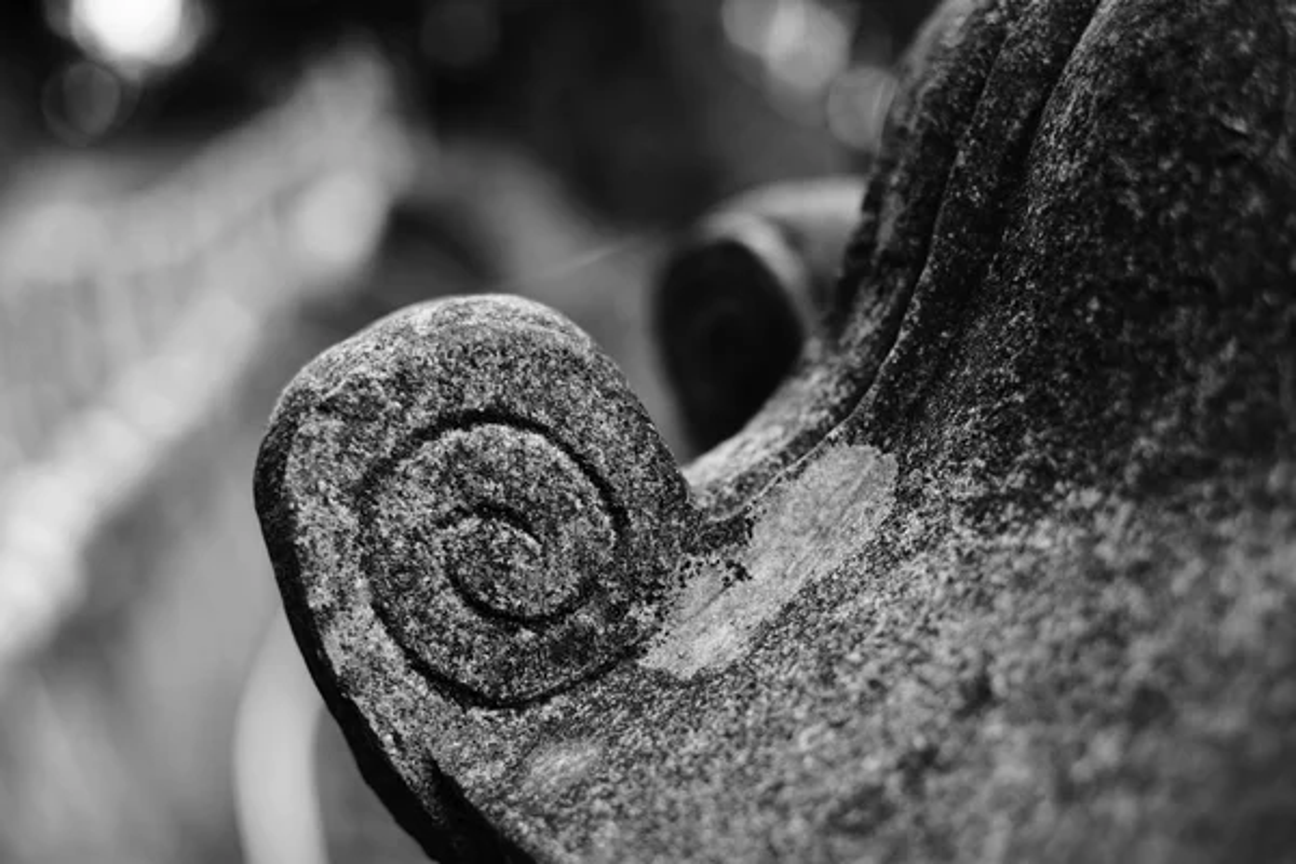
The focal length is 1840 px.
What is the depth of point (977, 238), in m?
0.500
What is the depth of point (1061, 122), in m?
0.475
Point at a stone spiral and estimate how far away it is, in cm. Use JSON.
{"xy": [474, 502], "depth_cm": 47.8}
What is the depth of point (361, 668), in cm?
47.2
